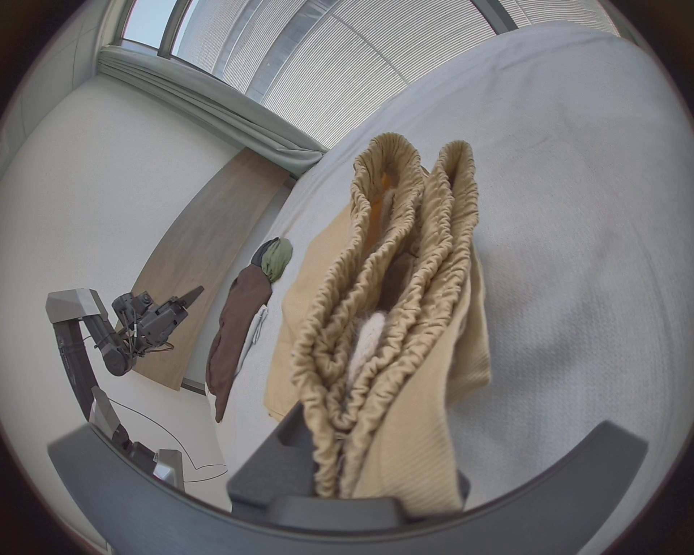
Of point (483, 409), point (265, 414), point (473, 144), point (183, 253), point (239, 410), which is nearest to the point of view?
point (483, 409)

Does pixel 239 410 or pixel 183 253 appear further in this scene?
pixel 183 253

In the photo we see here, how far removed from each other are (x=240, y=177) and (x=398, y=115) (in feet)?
3.454

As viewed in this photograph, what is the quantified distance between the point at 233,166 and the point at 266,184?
10.24 inches

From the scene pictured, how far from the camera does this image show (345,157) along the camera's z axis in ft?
1.830

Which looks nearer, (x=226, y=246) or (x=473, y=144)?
(x=473, y=144)

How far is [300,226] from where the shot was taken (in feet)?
1.646

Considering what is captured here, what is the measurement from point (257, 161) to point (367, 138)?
1004 mm

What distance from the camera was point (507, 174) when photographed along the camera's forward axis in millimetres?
108

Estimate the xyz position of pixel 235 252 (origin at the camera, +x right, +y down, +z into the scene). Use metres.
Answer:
(-0.602, -0.145, 0.928)

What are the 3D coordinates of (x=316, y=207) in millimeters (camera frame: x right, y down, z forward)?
(-78, -185, 470)

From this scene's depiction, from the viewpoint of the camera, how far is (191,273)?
29.89 inches

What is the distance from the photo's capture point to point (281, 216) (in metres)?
0.885

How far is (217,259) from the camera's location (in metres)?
0.856

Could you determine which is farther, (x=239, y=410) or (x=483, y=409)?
(x=239, y=410)

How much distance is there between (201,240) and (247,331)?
75.1cm

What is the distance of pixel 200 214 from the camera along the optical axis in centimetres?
83.4

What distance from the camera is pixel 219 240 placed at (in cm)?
87.9

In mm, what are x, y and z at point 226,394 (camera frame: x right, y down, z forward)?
(-283, 274, 352)

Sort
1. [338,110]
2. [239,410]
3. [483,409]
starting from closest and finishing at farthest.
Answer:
[483,409] → [239,410] → [338,110]

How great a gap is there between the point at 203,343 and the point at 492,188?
1.084 m

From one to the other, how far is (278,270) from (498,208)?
0.425 metres

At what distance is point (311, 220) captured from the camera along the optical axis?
0.446m
